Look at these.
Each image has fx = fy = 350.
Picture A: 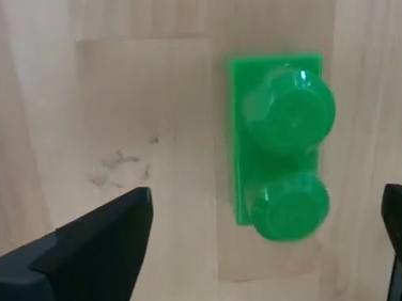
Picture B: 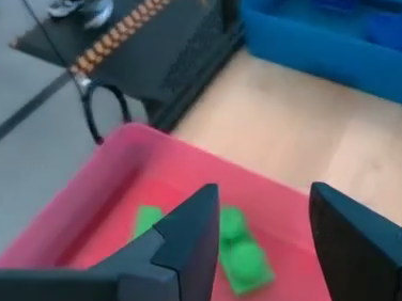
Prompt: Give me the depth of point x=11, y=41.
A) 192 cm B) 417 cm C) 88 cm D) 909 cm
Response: A)

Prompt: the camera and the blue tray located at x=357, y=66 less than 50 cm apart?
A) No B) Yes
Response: B)

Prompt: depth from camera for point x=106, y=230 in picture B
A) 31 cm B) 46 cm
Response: A)

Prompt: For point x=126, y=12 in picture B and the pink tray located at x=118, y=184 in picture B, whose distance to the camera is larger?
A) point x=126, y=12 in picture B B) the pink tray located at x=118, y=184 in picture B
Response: A)

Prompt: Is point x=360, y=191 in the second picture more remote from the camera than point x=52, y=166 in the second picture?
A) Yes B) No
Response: B)

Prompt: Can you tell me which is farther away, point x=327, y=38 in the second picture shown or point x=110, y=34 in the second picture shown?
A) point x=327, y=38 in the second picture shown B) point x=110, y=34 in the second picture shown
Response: B)

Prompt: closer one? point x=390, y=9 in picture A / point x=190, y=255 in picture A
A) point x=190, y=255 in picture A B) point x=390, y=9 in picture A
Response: B)

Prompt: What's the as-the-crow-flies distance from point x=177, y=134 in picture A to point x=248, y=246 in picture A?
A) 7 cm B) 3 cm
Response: A)

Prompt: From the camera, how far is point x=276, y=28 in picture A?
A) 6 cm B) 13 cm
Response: B)

